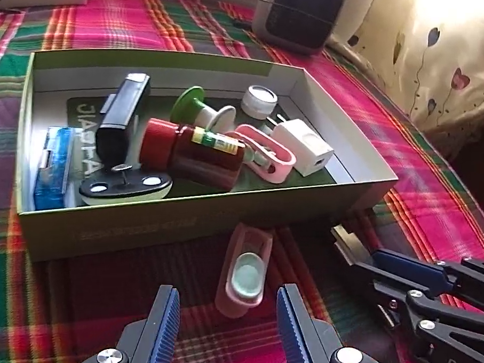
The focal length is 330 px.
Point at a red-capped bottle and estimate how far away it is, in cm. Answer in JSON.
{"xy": [200, 156], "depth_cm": 17.8}
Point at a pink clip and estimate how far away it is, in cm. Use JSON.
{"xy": [275, 160], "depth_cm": 21.1}
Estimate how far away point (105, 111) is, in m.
0.18
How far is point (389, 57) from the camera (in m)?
0.59
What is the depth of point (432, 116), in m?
0.56
